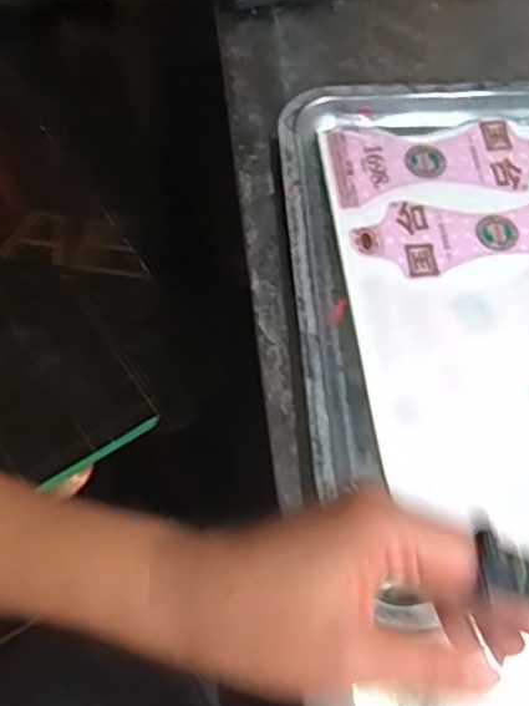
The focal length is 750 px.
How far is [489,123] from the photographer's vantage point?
503 mm

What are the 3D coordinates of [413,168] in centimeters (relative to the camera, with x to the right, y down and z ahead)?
(9.7, -11.8, 48.7)

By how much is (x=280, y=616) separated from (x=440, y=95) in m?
0.391

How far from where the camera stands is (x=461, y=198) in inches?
18.70

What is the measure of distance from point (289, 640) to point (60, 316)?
42.5 cm

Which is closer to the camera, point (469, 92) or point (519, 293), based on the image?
point (519, 293)

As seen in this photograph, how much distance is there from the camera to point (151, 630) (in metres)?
0.252

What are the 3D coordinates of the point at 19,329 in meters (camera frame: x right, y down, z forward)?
(-0.187, -0.016, 0.602)

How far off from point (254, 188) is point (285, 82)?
0.346 feet

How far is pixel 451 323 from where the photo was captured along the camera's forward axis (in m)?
0.432

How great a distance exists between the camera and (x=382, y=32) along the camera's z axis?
22.80 inches

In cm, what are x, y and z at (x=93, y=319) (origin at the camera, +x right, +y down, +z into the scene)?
(-13.3, -2.5, 61.2)

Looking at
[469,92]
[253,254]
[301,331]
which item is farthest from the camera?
[469,92]

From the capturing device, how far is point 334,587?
0.778ft

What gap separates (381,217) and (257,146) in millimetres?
95

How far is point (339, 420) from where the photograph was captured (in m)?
0.388

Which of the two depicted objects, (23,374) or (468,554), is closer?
(468,554)

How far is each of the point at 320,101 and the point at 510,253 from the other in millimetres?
159

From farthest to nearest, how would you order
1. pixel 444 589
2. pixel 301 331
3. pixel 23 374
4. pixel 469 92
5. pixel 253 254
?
pixel 23 374, pixel 469 92, pixel 253 254, pixel 301 331, pixel 444 589

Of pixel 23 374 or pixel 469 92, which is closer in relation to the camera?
pixel 469 92

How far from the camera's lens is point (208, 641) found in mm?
240

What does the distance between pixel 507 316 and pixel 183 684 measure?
27.9 centimetres

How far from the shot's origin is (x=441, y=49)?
1.888 feet
